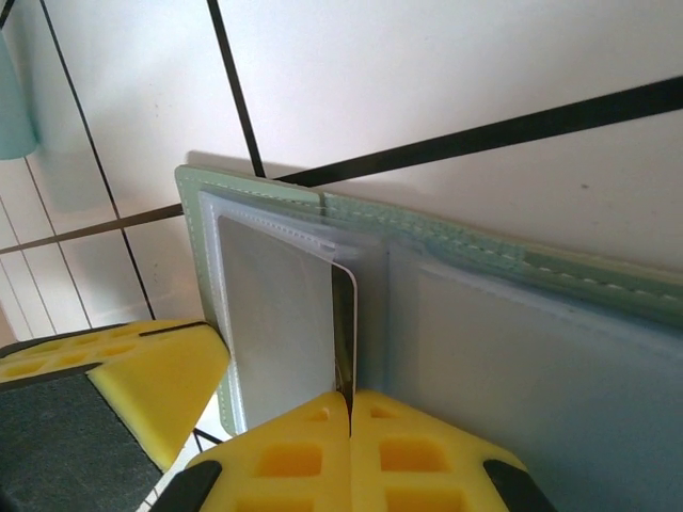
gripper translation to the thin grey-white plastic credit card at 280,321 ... left by 1.9 cm, up by 0.5 cm and forward by 2.8 cm
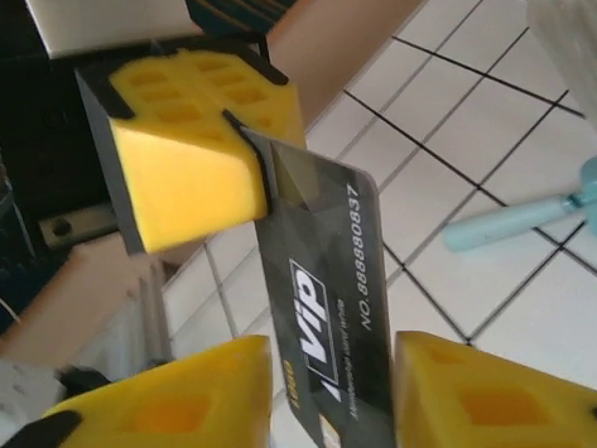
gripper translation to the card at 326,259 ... left by 0.1 cm, up by 1.7 cm and forward by 0.8 cm
